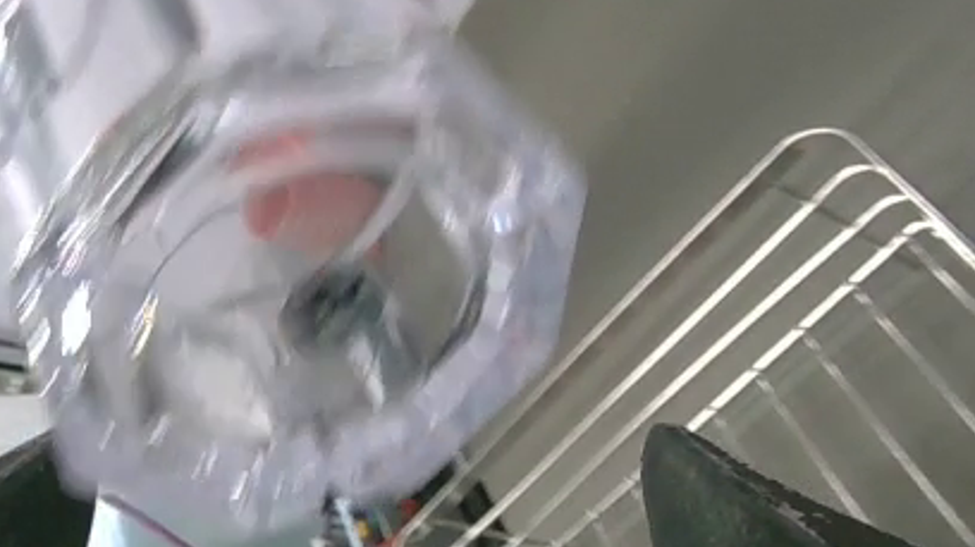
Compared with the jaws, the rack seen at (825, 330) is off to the right.
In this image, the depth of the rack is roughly 17.5 in.
